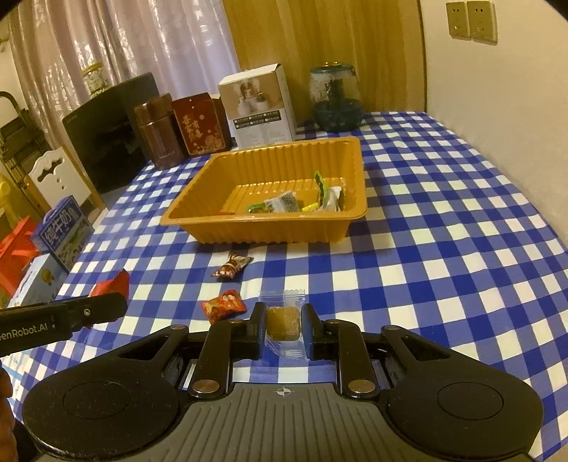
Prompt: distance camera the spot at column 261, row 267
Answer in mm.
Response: roughly 332 mm

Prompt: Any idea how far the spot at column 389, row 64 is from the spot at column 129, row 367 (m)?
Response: roughly 0.787 m

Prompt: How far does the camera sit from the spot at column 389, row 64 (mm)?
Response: roughly 549 mm

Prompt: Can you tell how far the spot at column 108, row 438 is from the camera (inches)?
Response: roughly 1.3 in

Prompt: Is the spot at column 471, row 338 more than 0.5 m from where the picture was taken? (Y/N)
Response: N

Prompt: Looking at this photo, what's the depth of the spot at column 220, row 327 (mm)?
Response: roughly 89 mm

